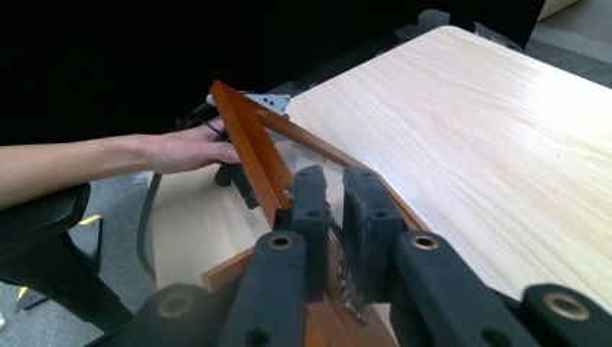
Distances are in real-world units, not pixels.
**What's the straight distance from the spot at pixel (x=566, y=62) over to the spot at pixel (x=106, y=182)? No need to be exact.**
The distance separating the spot at pixel (x=566, y=62) and the spot at pixel (x=106, y=182) is roughly 2.38 m.

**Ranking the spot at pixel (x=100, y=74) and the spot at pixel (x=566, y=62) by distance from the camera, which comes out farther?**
Depth comparison of the spot at pixel (x=100, y=74) and the spot at pixel (x=566, y=62): the farther is the spot at pixel (x=566, y=62).

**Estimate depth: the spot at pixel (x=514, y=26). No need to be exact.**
The spot at pixel (x=514, y=26) has a depth from the camera of 0.96 m.

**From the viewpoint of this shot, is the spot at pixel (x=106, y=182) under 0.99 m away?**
No

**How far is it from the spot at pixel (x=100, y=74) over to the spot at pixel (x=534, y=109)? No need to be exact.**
A string stretched from the spot at pixel (x=100, y=74) to the spot at pixel (x=534, y=109) would measure 0.92 m.

